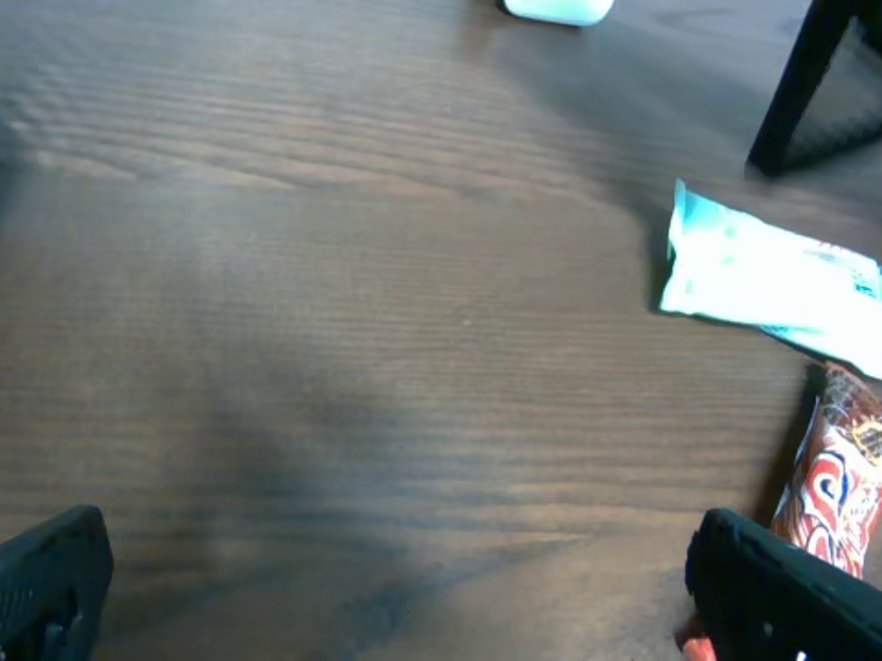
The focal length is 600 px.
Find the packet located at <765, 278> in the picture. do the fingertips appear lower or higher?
lower
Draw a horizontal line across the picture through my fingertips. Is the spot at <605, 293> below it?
no
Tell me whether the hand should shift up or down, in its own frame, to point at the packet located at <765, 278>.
down
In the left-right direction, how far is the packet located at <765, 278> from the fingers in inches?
7.5 right
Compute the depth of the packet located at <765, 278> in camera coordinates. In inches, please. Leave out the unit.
12.0
